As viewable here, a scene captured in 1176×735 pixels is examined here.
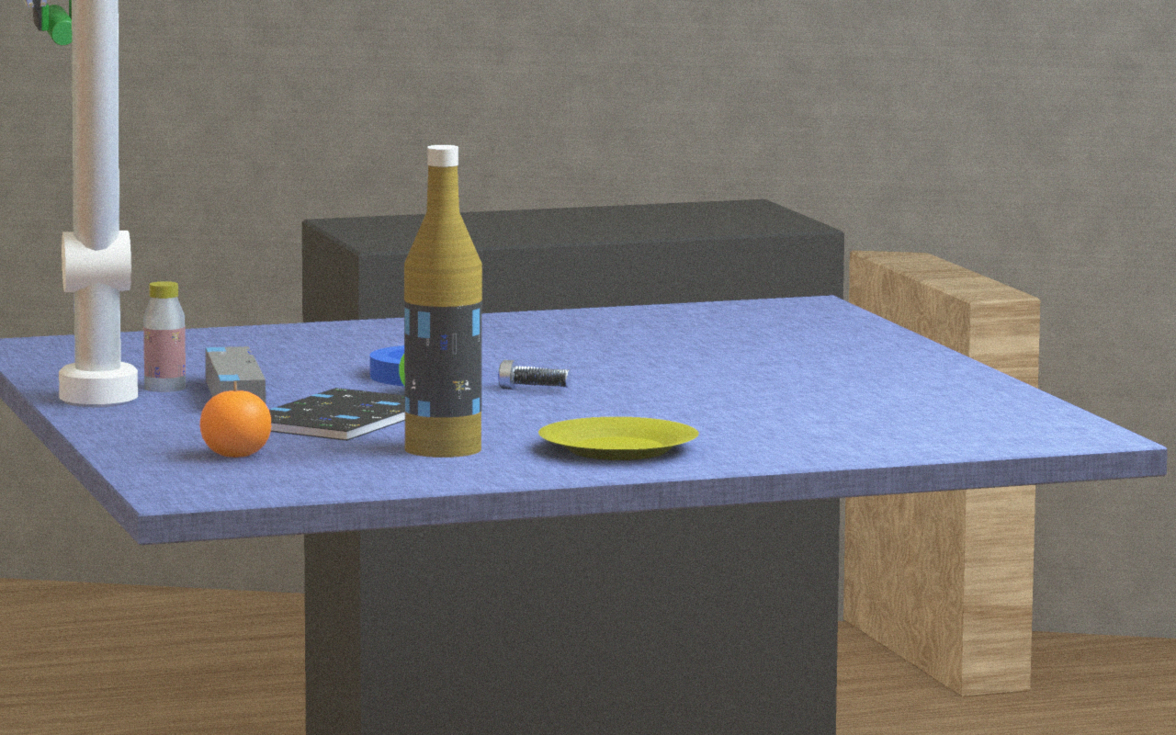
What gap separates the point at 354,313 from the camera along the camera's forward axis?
5592 mm

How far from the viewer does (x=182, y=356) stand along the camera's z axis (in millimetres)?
4438

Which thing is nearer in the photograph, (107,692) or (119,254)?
(119,254)

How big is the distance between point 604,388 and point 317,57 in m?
2.897

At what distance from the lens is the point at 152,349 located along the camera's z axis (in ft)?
14.526

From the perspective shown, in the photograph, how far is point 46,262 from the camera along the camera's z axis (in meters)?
7.430

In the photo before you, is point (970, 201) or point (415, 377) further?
point (970, 201)

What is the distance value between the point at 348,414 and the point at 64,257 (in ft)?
1.127

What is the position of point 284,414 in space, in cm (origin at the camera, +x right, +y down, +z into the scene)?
(-30.8, 4.8, 427.0)

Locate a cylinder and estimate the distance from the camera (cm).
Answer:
[60, 25], 482.0 cm

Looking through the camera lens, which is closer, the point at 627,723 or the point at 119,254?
the point at 119,254

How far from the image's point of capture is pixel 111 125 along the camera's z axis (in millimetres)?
4296

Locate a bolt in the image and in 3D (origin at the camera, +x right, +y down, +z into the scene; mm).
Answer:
(531, 376), at (-60, 9, 4441)

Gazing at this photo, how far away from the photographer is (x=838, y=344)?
15.484 feet

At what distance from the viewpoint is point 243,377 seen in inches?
170.33

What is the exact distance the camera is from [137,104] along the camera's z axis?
734.5cm

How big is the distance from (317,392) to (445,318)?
379 mm

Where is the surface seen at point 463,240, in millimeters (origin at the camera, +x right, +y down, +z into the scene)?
(-121, -124, 4100)

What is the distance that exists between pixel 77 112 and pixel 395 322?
0.665 meters
